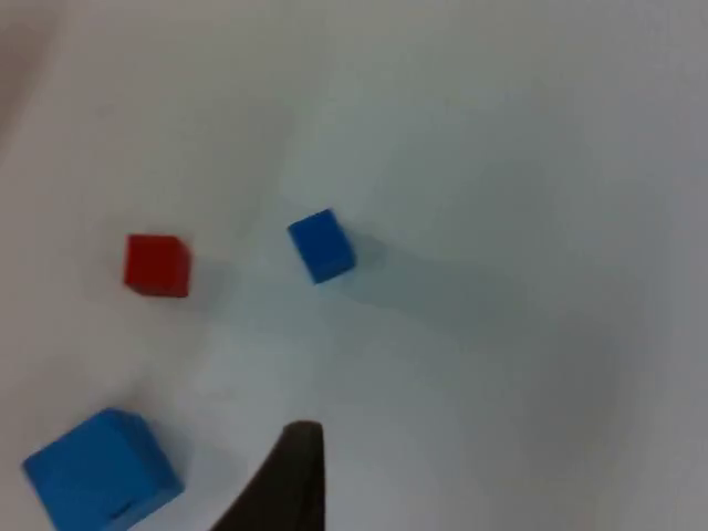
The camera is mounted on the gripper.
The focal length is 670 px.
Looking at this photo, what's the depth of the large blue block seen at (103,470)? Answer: ~321 mm
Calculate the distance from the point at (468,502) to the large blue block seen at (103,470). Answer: ~185 mm
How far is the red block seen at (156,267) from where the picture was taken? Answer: ~377 mm
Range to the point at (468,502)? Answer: ~360 mm
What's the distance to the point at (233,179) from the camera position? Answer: ~423 mm
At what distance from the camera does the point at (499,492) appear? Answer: ~361 mm
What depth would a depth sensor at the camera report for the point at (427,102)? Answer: ~439 mm
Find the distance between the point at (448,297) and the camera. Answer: ~396 mm
